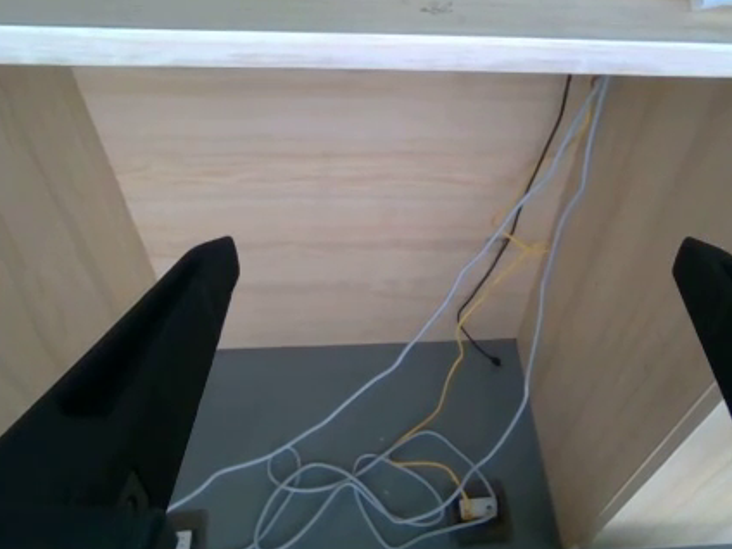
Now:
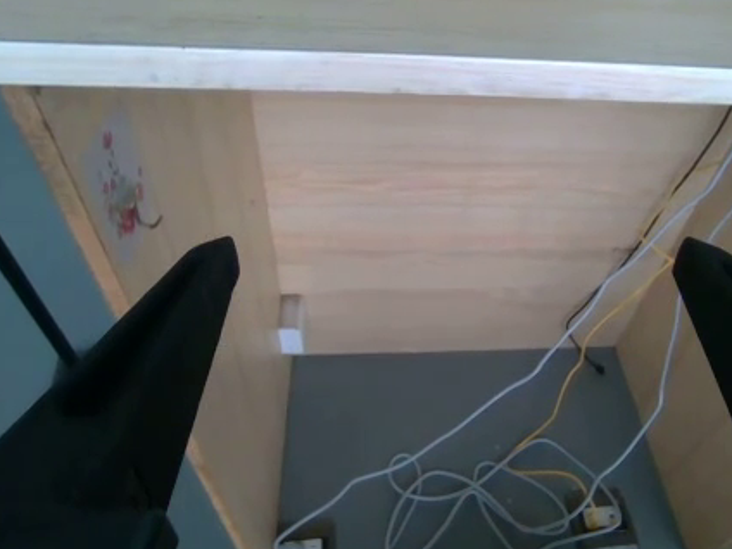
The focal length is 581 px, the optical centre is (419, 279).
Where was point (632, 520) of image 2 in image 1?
[510, 511]
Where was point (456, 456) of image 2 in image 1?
[338, 447]
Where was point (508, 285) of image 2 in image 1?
[388, 277]
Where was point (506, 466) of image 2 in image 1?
[387, 458]
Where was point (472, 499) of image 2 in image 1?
[347, 491]
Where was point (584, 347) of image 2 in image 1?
[475, 340]
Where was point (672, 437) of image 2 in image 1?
[551, 429]
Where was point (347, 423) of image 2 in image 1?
[234, 414]
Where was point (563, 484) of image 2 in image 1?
[439, 475]
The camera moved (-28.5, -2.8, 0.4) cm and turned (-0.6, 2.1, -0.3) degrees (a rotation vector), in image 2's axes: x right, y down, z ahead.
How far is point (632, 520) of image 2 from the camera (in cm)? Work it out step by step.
Match in image 1: (510, 511)
Lens distortion: small
Corrected for the turn = (510, 511) rotated by (0.6, -2.1, 0.3) degrees = (487, 503)
Parallax in x = 487 - 632 = -145 px
Pixels from centre = 487 - 419 = 68 px
Depth = (focal length · move right - pixels from centre · move ahead) / parallax = (581 · (-28.5) - 68 · 0.4) / (-145) = (-16558.5 - 27.2) / (-145) = -16585.7 / (-145) = 114.4 cm
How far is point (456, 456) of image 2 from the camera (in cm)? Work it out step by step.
Match in image 1: (338, 447)
Lens distortion: small
Corrected for the turn = (338, 447) rotated by (0.6, -2.1, 0.3) degrees = (316, 441)
Parallax in x = 316 - 456 = -140 px
Pixels from centre = 316 - 419 = -103 px
Depth = (focal length · move right - pixels from centre · move ahead) / parallax = (581 · (-28.5) - (-103) · 0.4) / (-140) = (-16558.5 - (-41.2)) / (-140) = -16517.3 / (-140) = 118.0 cm
